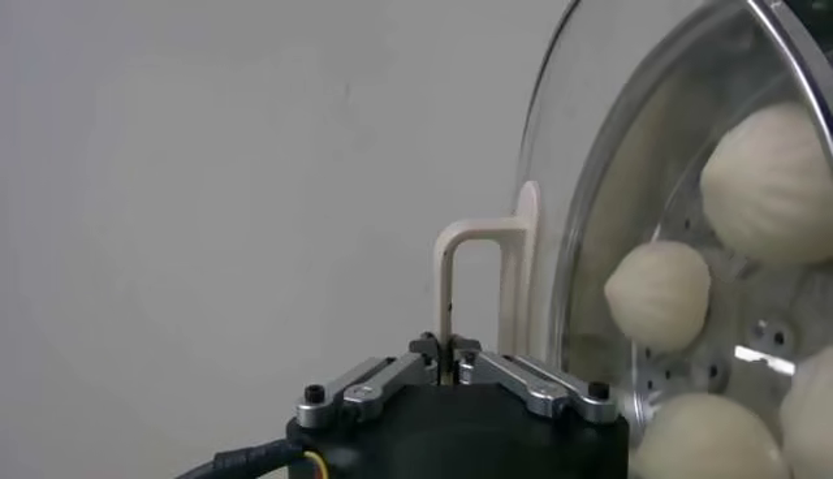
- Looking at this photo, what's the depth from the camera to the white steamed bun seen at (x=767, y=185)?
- 20 cm
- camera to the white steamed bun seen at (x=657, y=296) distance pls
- 28 cm
